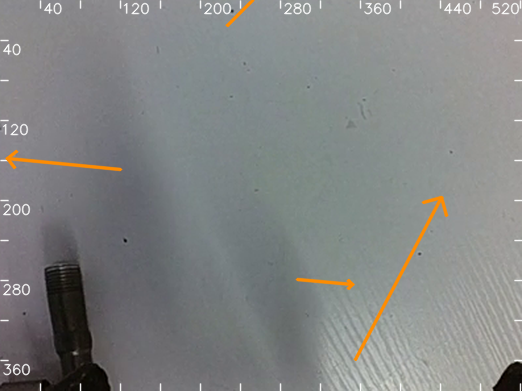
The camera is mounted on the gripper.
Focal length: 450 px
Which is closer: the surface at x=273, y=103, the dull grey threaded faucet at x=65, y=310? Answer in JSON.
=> {"value": "dull grey threaded faucet at x=65, y=310"}
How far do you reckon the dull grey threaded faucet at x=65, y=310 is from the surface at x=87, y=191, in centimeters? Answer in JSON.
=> {"value_cm": 6.6}
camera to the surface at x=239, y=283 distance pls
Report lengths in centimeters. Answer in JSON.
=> {"value_cm": 22.2}
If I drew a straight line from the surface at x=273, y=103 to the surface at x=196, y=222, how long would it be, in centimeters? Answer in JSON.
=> {"value_cm": 7.8}
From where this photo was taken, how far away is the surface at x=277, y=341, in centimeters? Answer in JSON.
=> {"value_cm": 21.6}
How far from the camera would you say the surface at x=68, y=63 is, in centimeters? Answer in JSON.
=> {"value_cm": 25.0}
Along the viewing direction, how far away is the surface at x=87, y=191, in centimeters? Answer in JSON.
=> {"value_cm": 23.3}
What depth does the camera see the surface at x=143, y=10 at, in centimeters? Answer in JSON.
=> {"value_cm": 25.8}
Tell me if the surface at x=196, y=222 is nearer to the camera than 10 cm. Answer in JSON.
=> {"value": false}
